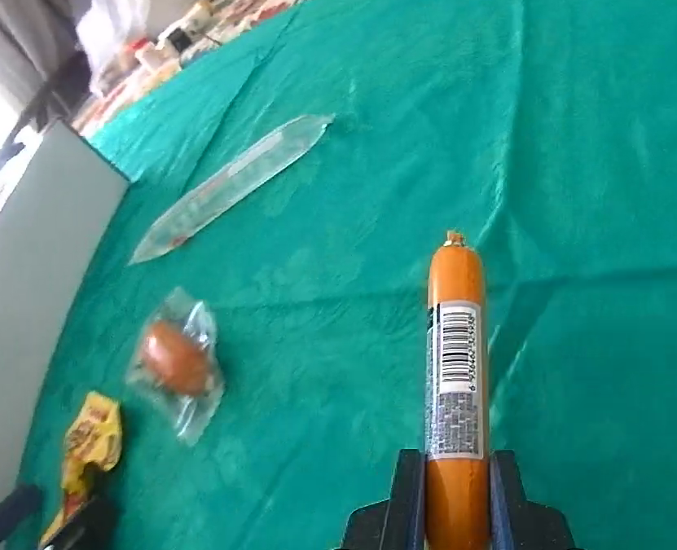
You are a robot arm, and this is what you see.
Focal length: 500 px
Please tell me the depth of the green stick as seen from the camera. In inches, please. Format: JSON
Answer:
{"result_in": null}
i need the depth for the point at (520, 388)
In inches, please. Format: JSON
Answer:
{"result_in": 5.3}
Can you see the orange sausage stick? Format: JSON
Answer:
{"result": true}
